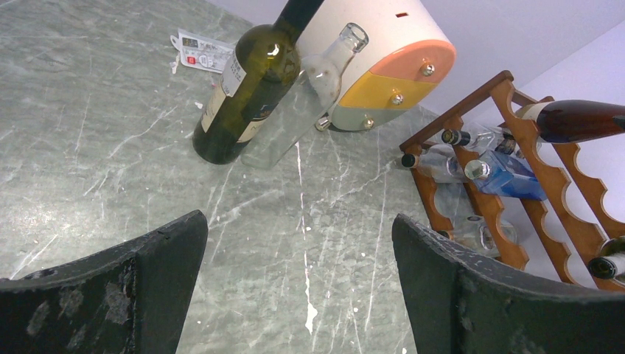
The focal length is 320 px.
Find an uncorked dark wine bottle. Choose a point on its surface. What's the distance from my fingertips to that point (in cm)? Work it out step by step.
Where the fingertips would meet: at (298, 216), depth ≈ 14.9 cm
Uncorked dark wine bottle: at (573, 121), depth ≈ 49.6 cm
Ahead = object depth - fingertip depth = 49.6 - 14.9 = 34.7 cm
Right of the fingertips ≈ 42.0 cm
Down from the fingertips ≈ -10.8 cm
Total distance = sqrt(ahead^2 + right^2 + down^2) = sqrt(34.7^2 + 42.0^2 + (-10.8)^2) = 55.5 cm
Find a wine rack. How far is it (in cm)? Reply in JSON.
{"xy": [587, 235], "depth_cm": 46.9}
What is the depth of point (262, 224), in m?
0.464
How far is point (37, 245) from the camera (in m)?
0.313
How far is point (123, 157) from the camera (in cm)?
39.9
